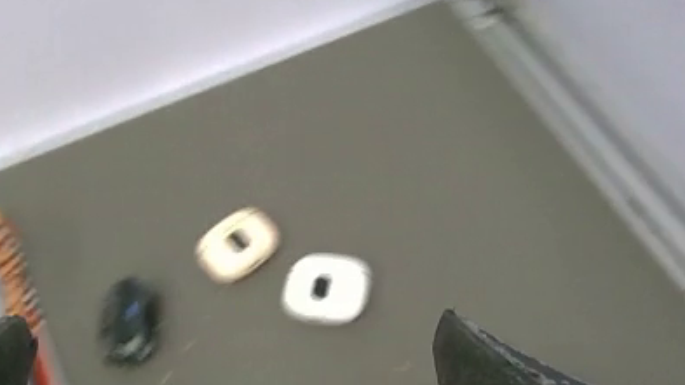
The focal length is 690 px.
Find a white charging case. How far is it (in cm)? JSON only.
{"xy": [328, 284], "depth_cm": 44.5}
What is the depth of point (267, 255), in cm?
48.5
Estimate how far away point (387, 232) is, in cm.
48.5
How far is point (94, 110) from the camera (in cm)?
64.7
